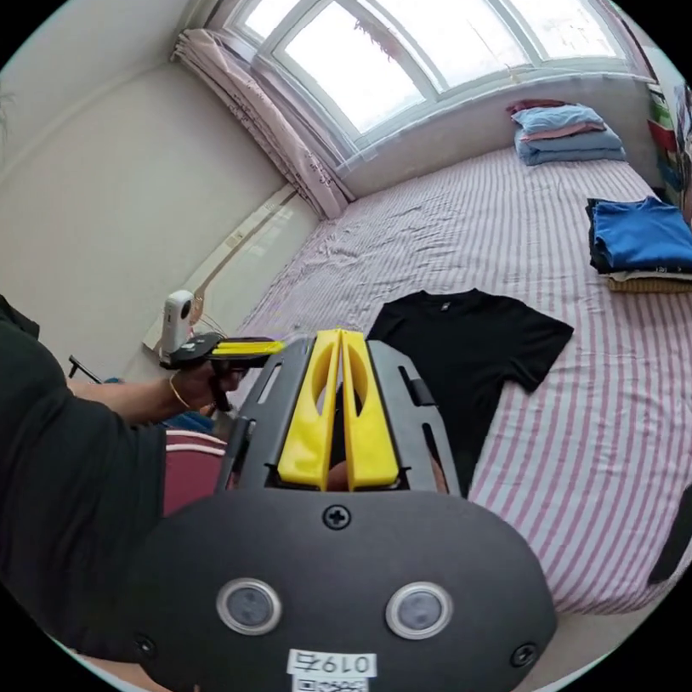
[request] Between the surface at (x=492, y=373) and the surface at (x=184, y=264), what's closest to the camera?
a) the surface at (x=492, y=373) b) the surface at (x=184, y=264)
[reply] a) the surface at (x=492, y=373)
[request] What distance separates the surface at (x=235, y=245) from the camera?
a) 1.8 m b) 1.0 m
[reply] a) 1.8 m
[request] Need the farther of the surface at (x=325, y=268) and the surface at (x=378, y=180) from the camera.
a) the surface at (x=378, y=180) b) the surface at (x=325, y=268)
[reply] a) the surface at (x=378, y=180)
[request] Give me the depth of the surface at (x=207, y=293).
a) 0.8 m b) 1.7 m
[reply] b) 1.7 m
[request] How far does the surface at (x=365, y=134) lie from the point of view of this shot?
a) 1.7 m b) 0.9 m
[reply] a) 1.7 m
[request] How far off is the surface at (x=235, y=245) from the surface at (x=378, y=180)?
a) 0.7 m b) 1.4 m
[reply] b) 1.4 m
